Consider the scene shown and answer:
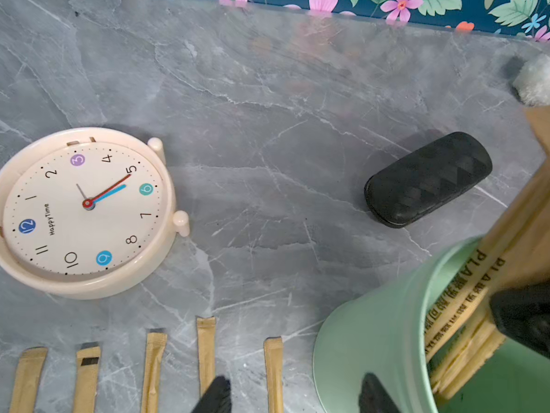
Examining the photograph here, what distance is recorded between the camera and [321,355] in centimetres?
22.6

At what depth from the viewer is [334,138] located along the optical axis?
1.141 feet

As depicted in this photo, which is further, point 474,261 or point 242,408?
point 242,408

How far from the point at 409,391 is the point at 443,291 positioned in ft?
0.125

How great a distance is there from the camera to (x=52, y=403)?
0.721 feet

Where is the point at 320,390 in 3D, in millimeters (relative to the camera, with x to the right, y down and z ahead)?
(35, 129, 229)

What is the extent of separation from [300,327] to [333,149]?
18.0 centimetres

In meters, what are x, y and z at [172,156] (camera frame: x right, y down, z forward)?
(-0.097, -0.045, 0.310)

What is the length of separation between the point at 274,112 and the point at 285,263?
16.2 cm

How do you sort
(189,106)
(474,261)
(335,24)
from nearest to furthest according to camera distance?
1. (474,261)
2. (189,106)
3. (335,24)

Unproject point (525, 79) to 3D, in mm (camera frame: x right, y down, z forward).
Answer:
(351, -167, 410)

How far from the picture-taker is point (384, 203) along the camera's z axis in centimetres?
29.1

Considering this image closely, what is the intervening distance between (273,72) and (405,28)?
23.1 cm

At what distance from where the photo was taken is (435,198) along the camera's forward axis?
29.4 centimetres

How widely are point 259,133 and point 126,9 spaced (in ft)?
0.700

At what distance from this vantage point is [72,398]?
222 mm

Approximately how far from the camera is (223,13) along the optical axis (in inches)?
15.85

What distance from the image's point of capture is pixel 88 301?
249mm

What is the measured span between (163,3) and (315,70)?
0.647 feet

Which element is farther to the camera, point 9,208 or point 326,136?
point 326,136

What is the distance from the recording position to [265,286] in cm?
27.0

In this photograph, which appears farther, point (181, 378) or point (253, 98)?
point (253, 98)

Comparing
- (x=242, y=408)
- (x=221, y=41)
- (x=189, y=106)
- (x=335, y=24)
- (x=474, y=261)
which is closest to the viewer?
(x=474, y=261)
